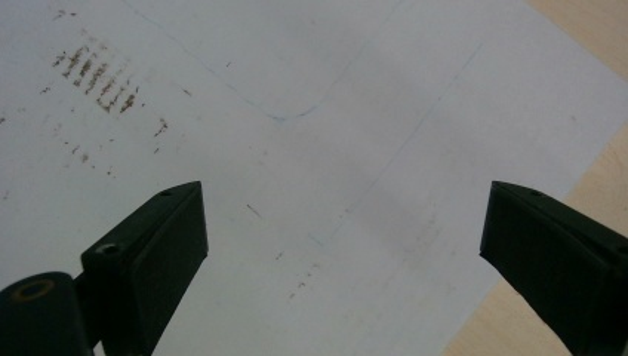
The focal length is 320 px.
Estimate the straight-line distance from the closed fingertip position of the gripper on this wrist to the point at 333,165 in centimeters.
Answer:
14.0

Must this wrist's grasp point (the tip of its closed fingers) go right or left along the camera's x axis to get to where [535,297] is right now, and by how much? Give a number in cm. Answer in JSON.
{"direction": "right", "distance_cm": 4.4}

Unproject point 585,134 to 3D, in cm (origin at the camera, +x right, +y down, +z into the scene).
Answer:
(21.5, -3.4, 25.2)

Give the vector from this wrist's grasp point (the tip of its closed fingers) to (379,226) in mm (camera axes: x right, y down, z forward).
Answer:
(43, 31, 137)

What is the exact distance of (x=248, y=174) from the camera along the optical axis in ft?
0.82

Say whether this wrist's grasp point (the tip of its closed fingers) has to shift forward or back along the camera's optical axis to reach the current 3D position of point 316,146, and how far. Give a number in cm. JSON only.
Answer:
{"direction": "forward", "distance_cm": 14.0}

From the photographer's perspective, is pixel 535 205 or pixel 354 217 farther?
pixel 354 217

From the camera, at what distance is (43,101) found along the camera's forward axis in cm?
25.5

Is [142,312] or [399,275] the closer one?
[142,312]

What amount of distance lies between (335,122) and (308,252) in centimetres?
10.3

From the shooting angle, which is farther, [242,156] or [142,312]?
[242,156]

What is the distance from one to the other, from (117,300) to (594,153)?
324 mm

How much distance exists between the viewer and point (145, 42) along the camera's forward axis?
25.6 cm

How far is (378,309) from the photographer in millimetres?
247

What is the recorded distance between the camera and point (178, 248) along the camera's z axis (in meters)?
0.08

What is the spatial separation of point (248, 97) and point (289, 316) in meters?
0.17

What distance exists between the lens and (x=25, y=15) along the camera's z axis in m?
0.26

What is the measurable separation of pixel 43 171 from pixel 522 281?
12.54 inches

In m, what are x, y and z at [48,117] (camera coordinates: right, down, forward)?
(-0.211, -0.048, 0.254)

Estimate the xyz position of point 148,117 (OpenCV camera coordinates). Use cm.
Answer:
(-13.0, -4.7, 25.4)

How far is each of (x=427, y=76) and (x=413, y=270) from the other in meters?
0.15

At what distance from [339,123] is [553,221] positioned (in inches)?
7.55

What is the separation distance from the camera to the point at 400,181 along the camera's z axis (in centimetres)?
25.1

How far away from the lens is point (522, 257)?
8.0 cm

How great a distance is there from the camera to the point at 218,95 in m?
0.25
